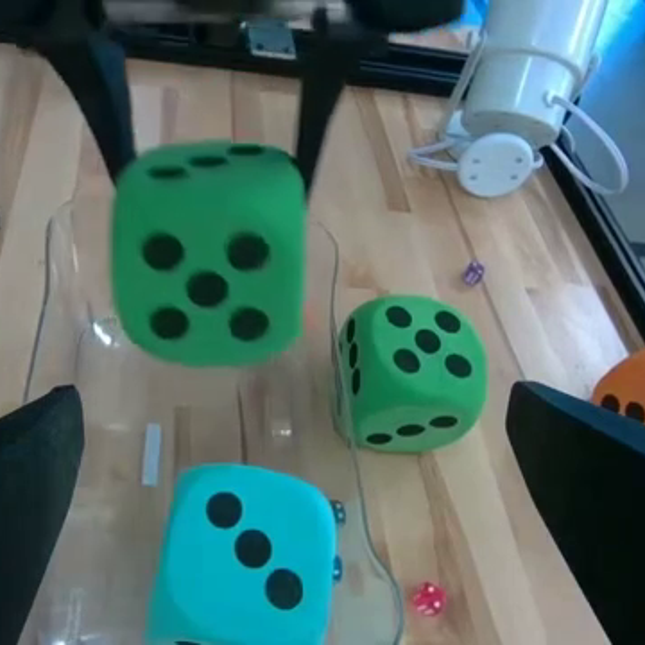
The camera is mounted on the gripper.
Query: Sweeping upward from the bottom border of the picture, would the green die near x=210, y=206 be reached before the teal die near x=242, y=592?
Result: No
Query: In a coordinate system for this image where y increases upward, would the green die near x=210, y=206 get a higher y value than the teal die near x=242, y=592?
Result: Yes
